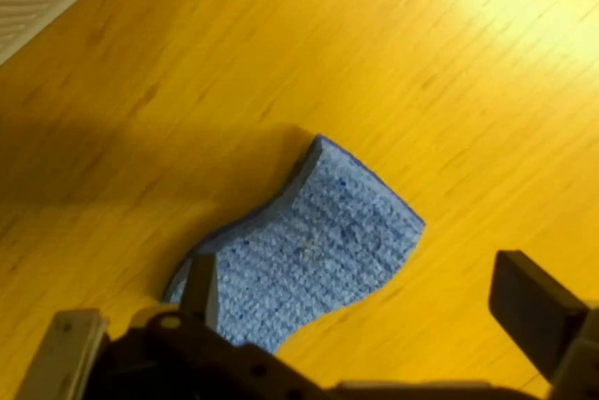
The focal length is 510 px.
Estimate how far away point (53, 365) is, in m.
0.101
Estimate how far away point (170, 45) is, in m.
0.213
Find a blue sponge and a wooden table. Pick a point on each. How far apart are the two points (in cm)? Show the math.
Blue sponge: at (302, 249), depth ≈ 23.2 cm
Wooden table: at (515, 176), depth ≈ 23.5 cm
Gap across the image ≈ 10.4 cm
Depth gap = 23.5 - 23.2 = 0.3 cm
Straight-line distance = sqrt(gap across the image^2 + depth gap^2) = sqrt(10.4^2 + 0.3^2) = 10.4 cm
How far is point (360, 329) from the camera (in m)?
0.268
